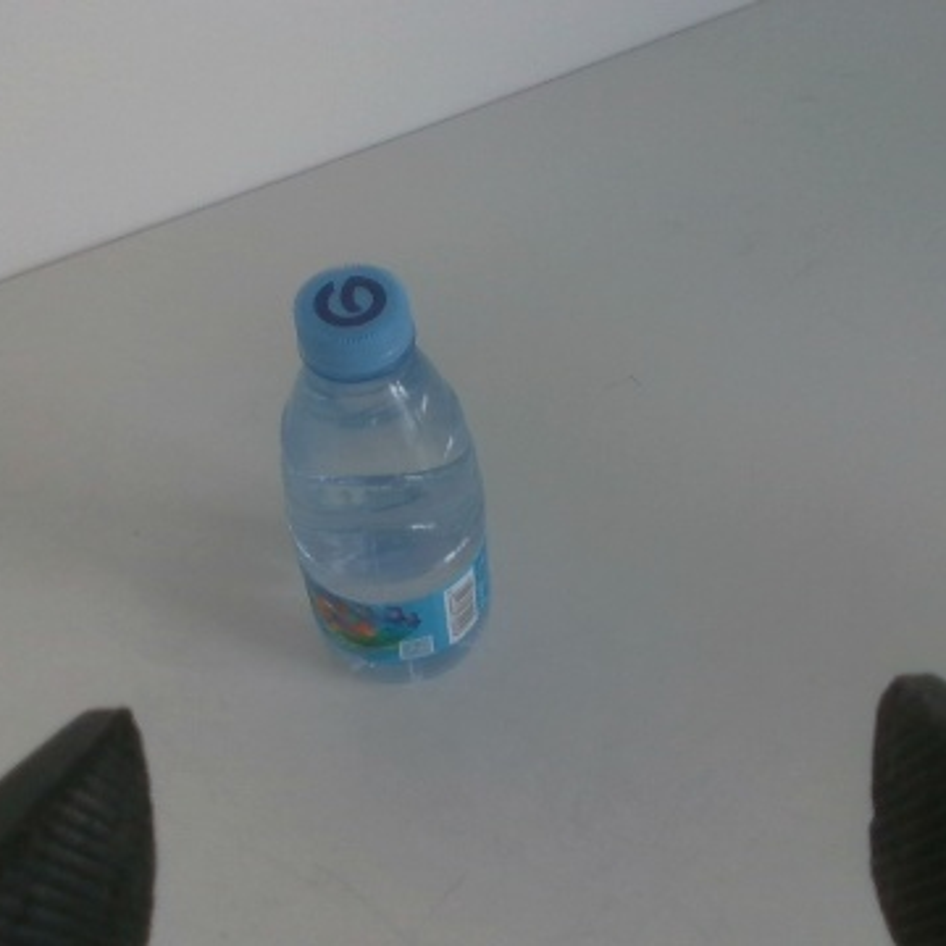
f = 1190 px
Estimate the distance from the camera to the bottle seen at (387, 487).
[a] 36.0 cm
[b] 66.1 cm
a
State the lateral offset of the bottle seen at (387, 487) with respect to the gripper tips.
[a] right 3.4 cm
[b] left 3.4 cm
b
